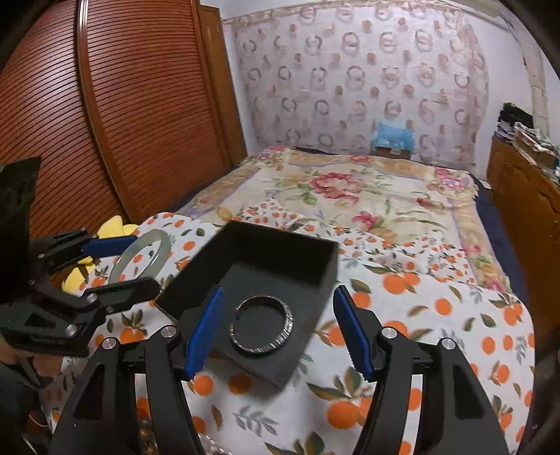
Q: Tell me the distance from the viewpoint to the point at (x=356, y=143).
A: Approx. 176.4 centimetres
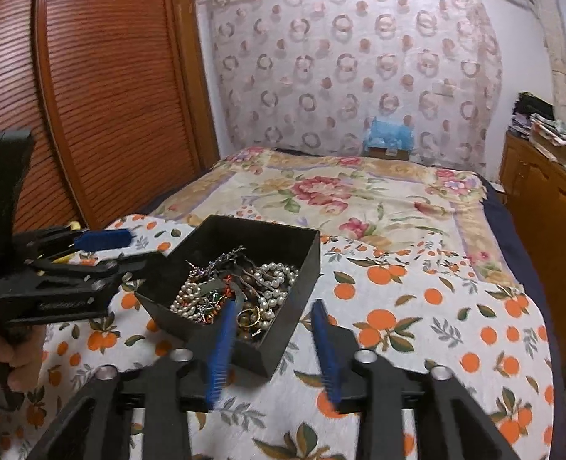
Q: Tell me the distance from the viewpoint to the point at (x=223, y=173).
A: Approx. 122.1 centimetres
